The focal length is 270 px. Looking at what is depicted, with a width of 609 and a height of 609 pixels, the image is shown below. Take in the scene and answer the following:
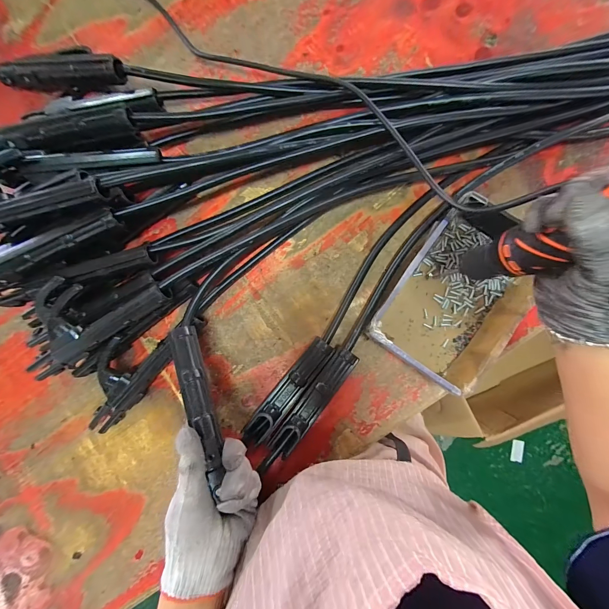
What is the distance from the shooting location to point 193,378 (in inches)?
12.07

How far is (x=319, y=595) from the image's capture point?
0.555 ft

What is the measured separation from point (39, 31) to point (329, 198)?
1.721 feet

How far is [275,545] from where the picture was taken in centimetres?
21.0

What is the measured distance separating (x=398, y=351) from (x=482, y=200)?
19.6 centimetres

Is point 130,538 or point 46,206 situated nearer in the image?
point 46,206

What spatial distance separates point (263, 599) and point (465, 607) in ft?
0.40

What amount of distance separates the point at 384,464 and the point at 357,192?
1.111 feet

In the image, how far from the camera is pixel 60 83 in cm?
39.6

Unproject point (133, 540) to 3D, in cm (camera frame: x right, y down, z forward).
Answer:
(-22.8, 31.5, 36.8)

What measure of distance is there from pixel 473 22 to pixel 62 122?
54.7 centimetres

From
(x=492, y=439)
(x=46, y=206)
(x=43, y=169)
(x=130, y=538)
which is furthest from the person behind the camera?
(x=492, y=439)

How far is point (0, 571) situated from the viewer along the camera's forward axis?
0.38 meters

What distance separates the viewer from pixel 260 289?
379 mm

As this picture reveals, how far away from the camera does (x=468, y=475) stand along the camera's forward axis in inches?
42.16

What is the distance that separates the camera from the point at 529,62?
1.077ft

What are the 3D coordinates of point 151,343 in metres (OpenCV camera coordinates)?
(-0.212, 0.054, 0.382)

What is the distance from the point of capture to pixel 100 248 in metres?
0.37

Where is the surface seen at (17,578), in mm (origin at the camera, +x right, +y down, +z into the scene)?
(-396, 378, 379)

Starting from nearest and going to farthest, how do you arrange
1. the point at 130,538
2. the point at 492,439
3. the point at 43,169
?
1. the point at 43,169
2. the point at 130,538
3. the point at 492,439

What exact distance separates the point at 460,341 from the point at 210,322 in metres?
0.33

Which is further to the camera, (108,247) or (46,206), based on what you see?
(108,247)

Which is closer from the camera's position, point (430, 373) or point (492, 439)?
point (430, 373)
